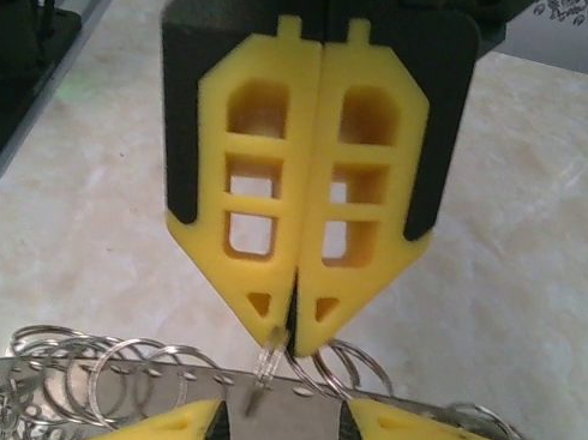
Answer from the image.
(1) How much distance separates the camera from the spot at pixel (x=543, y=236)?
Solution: 0.398 m.
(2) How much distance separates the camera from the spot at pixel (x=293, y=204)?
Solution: 0.088 m.
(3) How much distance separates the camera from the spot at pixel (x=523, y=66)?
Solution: 0.615 m.
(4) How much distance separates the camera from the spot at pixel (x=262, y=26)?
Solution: 0.078 m.
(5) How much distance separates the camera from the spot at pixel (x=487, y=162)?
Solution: 0.452 m.
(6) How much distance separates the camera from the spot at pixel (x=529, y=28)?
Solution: 0.663 m.
